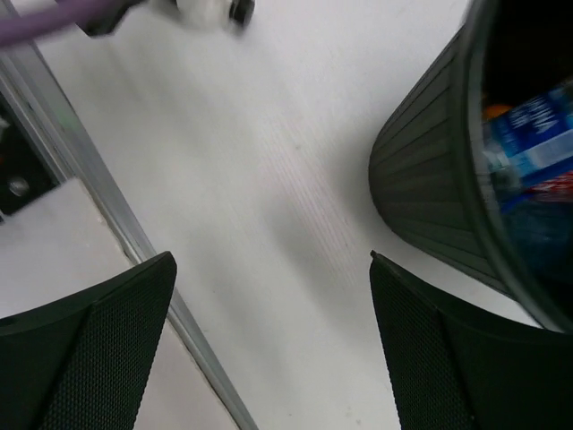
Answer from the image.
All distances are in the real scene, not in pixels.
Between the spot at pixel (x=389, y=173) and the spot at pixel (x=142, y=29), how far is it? 0.323 metres
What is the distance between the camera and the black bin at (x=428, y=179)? 0.205 metres
